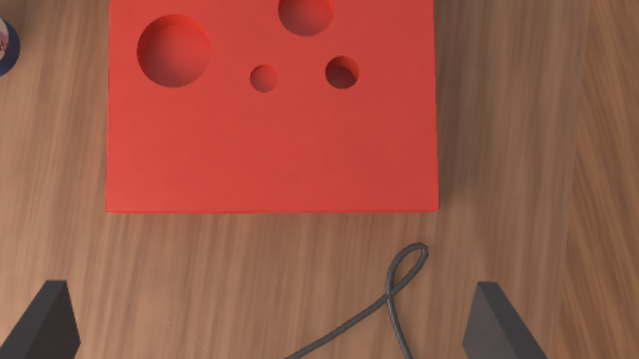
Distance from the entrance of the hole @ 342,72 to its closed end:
20 mm
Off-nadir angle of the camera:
7°
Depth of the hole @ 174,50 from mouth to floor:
15 mm
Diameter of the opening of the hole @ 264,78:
17 mm
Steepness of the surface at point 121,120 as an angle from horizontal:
0°
